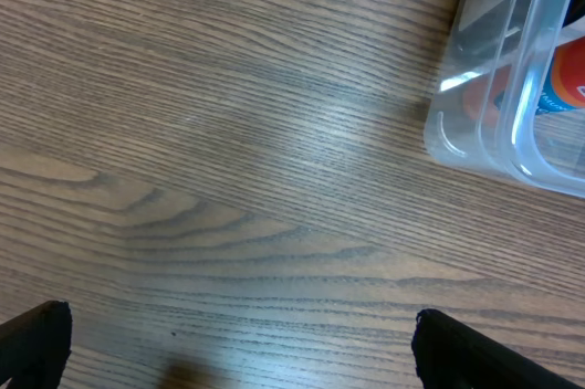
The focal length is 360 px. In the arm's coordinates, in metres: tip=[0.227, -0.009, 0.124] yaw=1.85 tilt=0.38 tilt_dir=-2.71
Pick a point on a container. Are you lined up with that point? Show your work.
Container: pixel (523, 146)
Spot straight below the gripper: (254, 232)
Gap right in the picture ≈ 0.093 m
Gap up in the picture ≈ 0.049 m
Picture right, in the arm's axes = (cos(yaw), sin(yaw)) = (cos(1.85), sin(1.85)) = (-0.276, 0.961)
Picture up, in the arm's axes = (-sin(yaw), cos(yaw)) = (-0.961, -0.276)
Move = gap right · picture right + gap up · picture up = 0.093 · (-0.276, 0.961) + 0.049 · (-0.961, -0.276) = (-0.073, 0.076) m
New position = tip + move = (0.227, -0.009) + (-0.073, 0.076) = (0.154, 0.067) m
Distance to move = √((-0.073)² + 0.076²) = 0.105 m
Lined up (within 0.02 m)? 0.105 ≥ 0.02, so no
